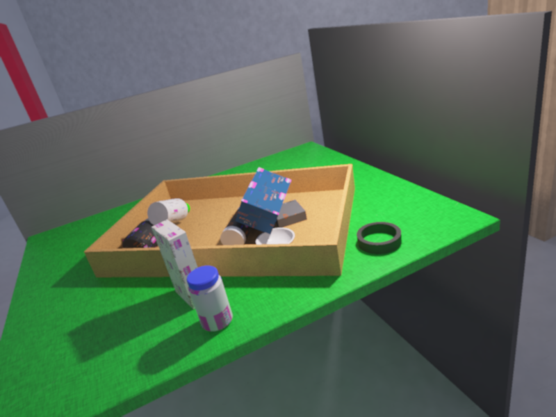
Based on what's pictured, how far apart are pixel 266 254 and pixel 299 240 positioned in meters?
0.148

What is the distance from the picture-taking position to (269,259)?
0.837m

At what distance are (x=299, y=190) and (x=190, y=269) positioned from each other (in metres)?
0.499

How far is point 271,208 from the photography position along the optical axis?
93.5 cm

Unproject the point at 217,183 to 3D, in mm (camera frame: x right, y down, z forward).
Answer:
(-185, -76, 1241)

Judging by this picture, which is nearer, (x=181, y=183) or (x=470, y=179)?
(x=470, y=179)

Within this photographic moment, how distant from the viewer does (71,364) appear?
733 mm

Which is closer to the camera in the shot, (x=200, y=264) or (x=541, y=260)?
(x=200, y=264)

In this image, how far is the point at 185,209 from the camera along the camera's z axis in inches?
42.71

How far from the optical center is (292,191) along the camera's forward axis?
3.916 feet

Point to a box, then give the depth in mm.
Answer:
(176, 256), 751 mm

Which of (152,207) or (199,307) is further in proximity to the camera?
(152,207)

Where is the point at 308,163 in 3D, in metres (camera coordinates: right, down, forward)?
(0.104, -0.155, 1.391)

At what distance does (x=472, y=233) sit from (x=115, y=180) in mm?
1077

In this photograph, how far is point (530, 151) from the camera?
0.830 meters

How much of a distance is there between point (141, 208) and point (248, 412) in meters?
0.840

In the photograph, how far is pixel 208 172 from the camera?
1.464 meters

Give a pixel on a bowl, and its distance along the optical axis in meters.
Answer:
(276, 237), 0.972 meters

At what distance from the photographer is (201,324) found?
74.6 cm
